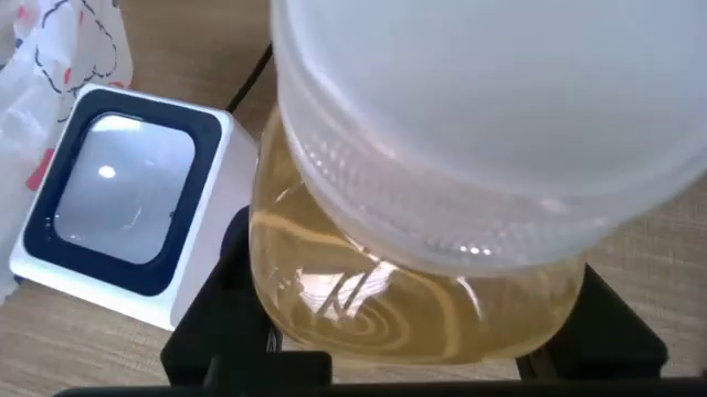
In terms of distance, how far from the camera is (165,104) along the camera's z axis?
0.176m

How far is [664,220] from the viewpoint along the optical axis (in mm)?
190

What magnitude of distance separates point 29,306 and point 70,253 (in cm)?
8.9

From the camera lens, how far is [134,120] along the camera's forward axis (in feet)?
0.572

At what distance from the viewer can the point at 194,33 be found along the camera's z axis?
0.283 metres

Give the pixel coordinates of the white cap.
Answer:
(475, 99)

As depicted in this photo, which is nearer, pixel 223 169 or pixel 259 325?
pixel 259 325

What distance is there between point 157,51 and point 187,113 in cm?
14.6

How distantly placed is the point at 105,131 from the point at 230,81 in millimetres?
104

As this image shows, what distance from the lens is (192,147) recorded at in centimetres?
16.6

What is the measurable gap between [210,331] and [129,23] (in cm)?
31.4

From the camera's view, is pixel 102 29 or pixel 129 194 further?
pixel 102 29

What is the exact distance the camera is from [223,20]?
11.19 inches

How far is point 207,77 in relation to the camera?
263 millimetres

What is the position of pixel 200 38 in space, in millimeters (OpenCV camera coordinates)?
(-118, -122, 280)

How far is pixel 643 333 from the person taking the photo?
7.0cm

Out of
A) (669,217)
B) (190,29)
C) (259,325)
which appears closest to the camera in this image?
(259,325)

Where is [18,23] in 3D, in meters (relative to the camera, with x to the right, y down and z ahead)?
(-0.174, -0.089, 0.188)
